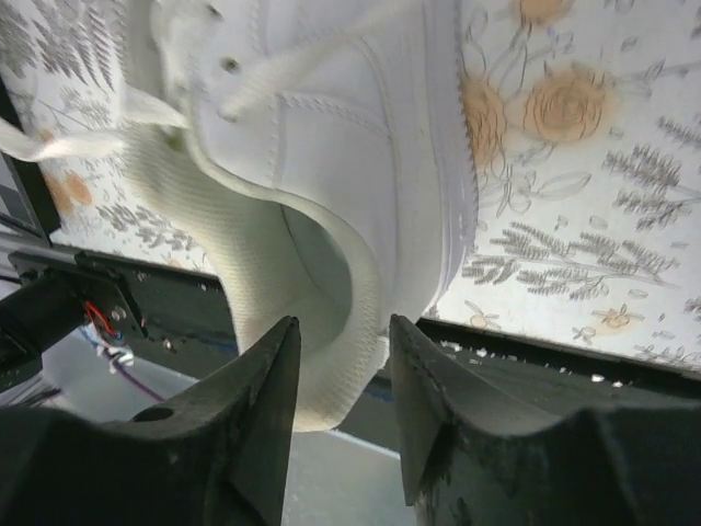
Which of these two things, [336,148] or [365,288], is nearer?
[336,148]

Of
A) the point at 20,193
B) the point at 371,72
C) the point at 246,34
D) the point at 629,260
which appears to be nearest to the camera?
the point at 246,34

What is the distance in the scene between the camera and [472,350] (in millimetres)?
262

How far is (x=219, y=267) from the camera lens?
17.3 cm

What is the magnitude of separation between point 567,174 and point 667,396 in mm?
118

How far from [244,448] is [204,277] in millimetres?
302

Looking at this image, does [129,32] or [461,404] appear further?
[129,32]

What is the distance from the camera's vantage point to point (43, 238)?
41.1 cm

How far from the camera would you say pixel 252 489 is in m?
0.082

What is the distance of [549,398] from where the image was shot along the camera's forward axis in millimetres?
252

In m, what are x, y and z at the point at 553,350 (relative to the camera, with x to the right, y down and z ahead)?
(0.102, 0.044, 0.236)

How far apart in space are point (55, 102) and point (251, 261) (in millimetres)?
255

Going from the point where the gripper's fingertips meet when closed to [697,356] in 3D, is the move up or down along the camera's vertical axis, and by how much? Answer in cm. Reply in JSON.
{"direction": "down", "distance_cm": 2.0}

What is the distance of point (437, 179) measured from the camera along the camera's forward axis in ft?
0.565

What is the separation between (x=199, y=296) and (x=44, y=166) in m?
0.171

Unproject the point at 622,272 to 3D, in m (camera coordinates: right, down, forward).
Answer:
(0.114, 0.004, 0.198)

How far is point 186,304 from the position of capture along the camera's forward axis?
389 millimetres

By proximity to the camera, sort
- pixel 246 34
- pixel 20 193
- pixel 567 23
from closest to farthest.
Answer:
pixel 246 34, pixel 567 23, pixel 20 193

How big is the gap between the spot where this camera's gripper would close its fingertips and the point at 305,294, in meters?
0.045

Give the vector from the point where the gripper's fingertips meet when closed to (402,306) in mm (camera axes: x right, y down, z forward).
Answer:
(20, -5, 16)

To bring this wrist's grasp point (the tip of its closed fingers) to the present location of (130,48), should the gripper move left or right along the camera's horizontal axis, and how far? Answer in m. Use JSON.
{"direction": "left", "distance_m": 0.053}

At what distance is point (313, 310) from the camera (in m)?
0.187

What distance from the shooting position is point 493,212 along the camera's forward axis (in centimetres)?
21.2

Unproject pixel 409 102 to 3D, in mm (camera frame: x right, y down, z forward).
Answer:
(19, -52, 154)

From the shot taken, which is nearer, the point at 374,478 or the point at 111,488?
the point at 111,488

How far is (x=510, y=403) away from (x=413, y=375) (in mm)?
26

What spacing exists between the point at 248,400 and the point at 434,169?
0.376 ft
